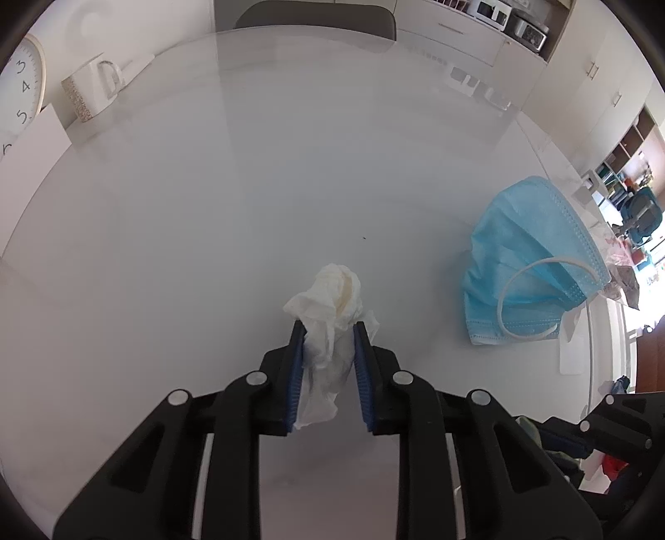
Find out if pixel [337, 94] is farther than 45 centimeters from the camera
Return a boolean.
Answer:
false
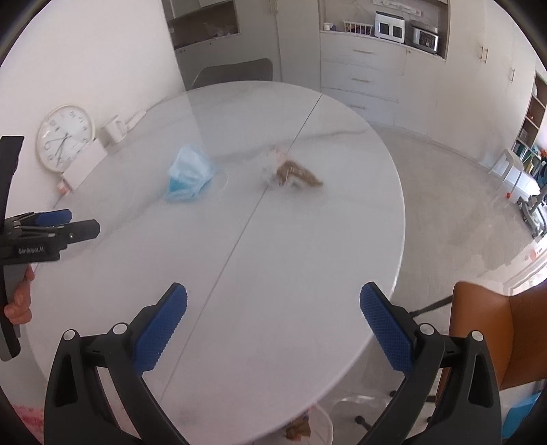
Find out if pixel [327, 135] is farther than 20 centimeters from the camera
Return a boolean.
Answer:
true
